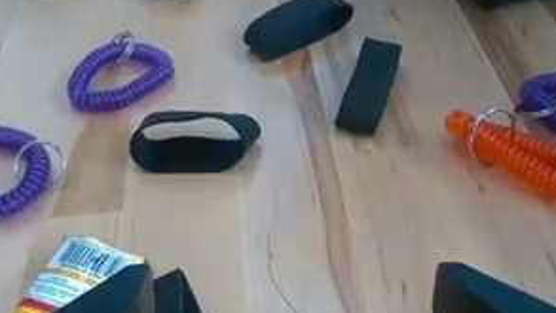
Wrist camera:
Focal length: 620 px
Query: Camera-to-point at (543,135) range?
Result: Roughly 27.7 centimetres.
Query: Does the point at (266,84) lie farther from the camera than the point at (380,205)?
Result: Yes.
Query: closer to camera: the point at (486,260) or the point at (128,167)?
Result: The point at (486,260).
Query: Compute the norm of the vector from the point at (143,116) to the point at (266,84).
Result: Roughly 6.4 centimetres.
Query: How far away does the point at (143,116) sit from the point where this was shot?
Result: Roughly 30.3 centimetres.
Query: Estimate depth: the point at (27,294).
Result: Roughly 21.5 centimetres.
